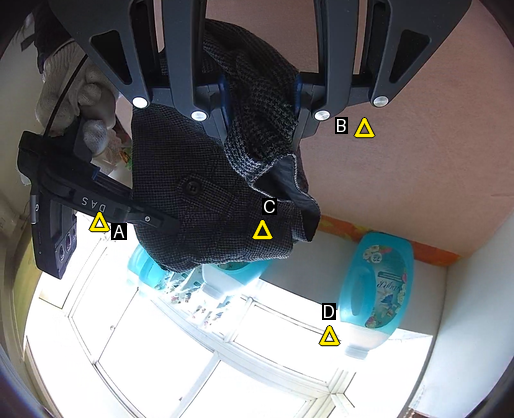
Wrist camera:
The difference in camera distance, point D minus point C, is 73.1 cm.
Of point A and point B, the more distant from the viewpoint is point A.
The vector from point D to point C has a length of 111.3 cm.
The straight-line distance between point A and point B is 229.6 cm.
